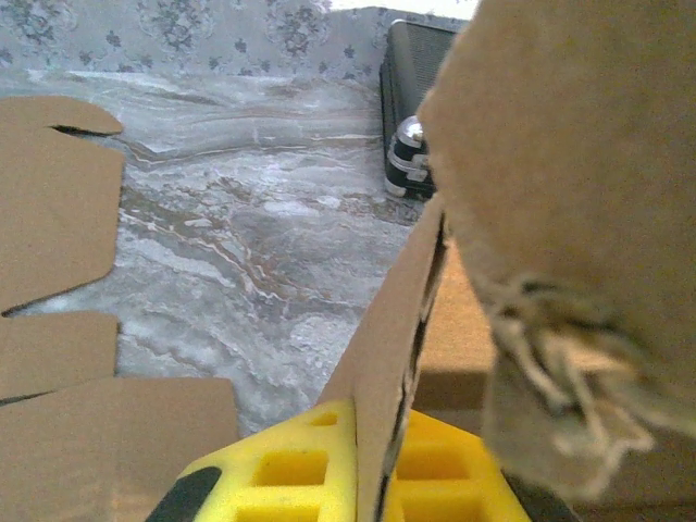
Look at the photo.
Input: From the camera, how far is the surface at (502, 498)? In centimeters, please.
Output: 5.5 cm
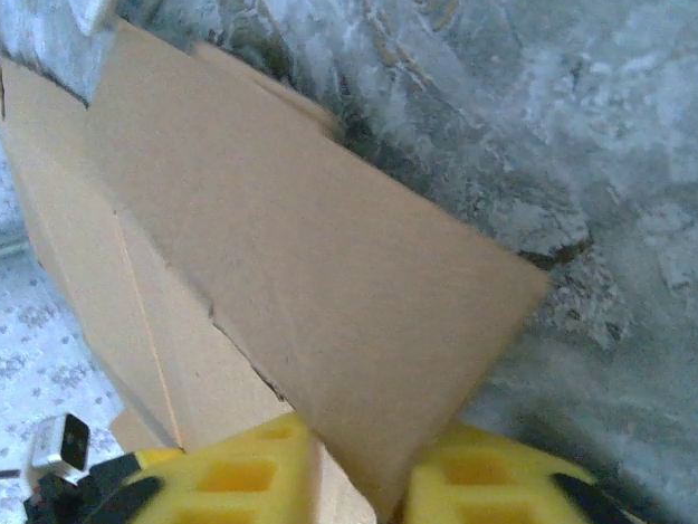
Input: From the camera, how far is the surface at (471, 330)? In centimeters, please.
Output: 6.9 cm
